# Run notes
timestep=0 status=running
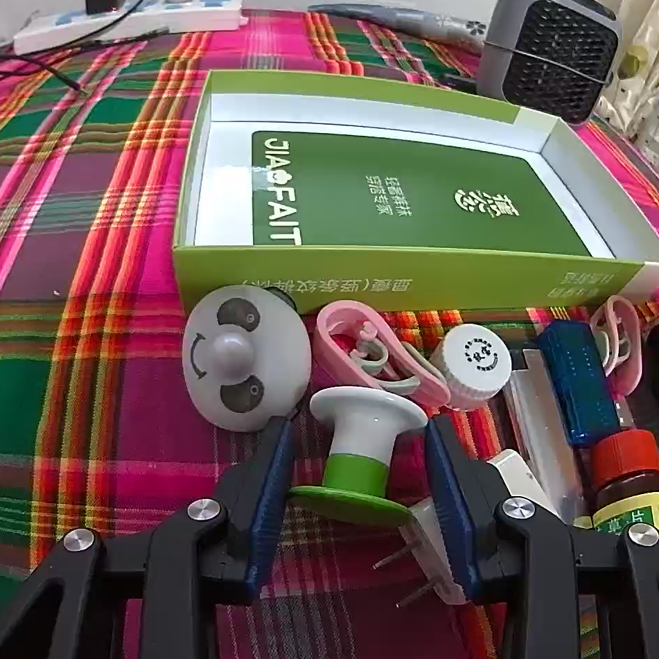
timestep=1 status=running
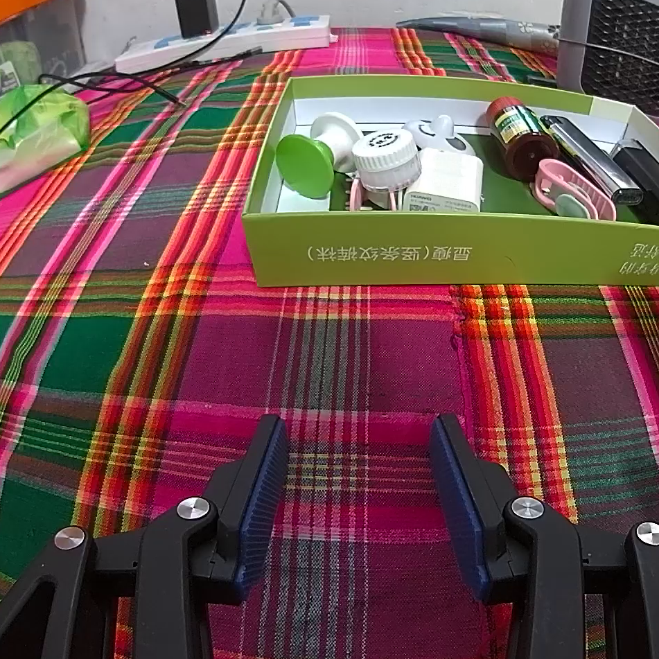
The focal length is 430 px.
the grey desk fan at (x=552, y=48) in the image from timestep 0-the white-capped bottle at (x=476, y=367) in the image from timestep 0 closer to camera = the white-capped bottle
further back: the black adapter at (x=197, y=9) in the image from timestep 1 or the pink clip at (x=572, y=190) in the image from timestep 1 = the black adapter
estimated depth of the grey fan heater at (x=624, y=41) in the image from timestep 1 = 0.230 m
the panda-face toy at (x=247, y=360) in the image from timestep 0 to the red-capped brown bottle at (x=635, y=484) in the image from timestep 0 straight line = 0.129 m
